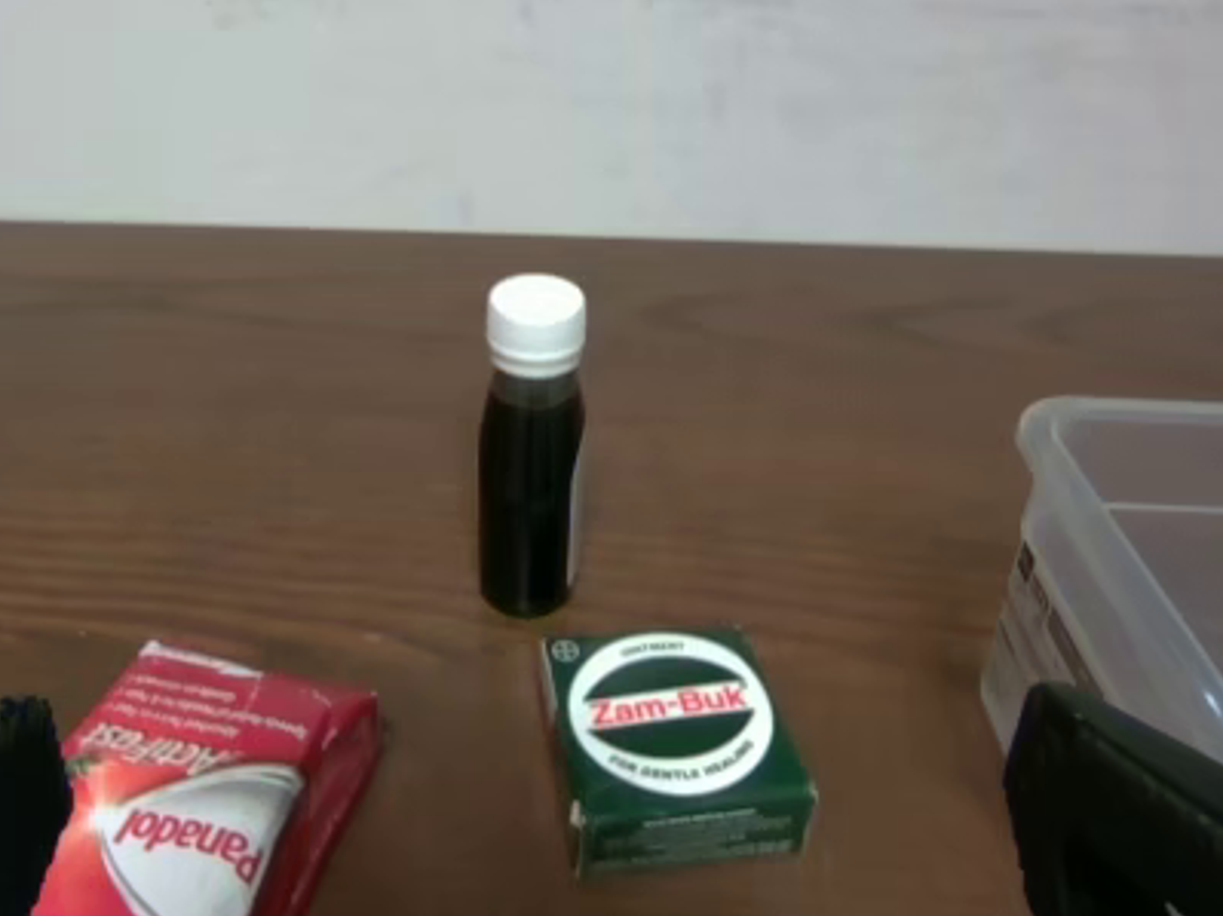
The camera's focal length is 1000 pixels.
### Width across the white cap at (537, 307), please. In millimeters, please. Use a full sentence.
The span of the white cap at (537, 307) from edge to edge is 28mm.

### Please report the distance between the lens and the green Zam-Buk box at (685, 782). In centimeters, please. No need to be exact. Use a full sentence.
Looking through the camera, the green Zam-Buk box at (685, 782) is about 26cm away.

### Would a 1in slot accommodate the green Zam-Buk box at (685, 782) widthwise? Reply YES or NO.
NO

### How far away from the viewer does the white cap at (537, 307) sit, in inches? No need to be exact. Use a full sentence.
Seen from the camera, the white cap at (537, 307) lies at a depth of 11in.

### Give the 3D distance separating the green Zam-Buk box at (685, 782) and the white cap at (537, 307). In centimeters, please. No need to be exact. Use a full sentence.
A straight line from the green Zam-Buk box at (685, 782) to the white cap at (537, 307) would be 14cm long.

